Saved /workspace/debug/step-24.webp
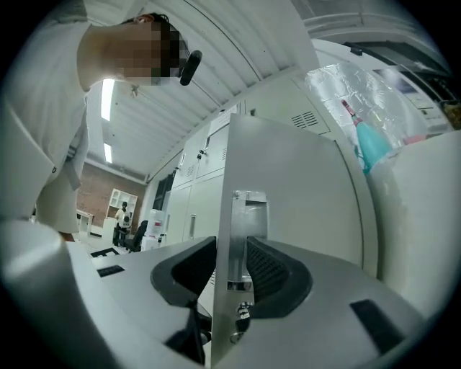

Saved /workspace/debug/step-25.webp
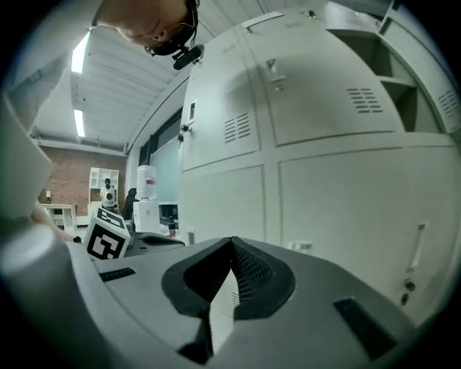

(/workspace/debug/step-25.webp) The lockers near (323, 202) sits 0.5 ft from the camera.
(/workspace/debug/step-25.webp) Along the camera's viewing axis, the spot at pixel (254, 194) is 0.7 ft out.
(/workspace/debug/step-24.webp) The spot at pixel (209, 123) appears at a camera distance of 2.3 ft.
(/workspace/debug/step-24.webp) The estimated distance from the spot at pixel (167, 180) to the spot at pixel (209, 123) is 10.0 ft.
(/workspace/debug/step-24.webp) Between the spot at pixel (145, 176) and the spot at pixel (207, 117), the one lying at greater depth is the spot at pixel (145, 176).
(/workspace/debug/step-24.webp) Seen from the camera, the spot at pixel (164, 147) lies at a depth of 8.0 ft.
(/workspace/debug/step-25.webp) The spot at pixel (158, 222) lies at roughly 3.9 ft from the camera.
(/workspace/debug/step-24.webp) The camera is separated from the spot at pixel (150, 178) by 12.1 ft.
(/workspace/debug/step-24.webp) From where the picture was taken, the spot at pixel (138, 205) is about 11.4 ft away.
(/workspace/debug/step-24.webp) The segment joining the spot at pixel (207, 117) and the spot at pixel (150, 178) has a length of 11.6 ft.
